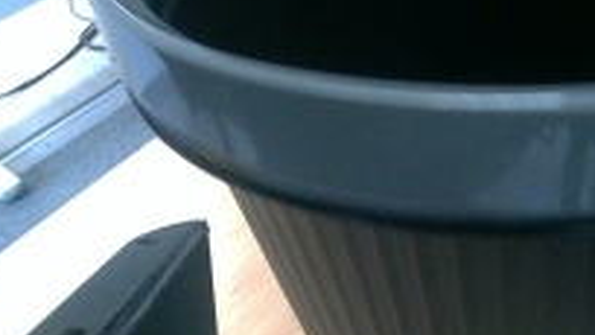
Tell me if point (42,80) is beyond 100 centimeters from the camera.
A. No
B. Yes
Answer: B.
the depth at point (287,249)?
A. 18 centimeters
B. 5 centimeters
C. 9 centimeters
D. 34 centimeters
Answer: A.
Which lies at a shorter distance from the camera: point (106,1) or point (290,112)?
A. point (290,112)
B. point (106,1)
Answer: A.
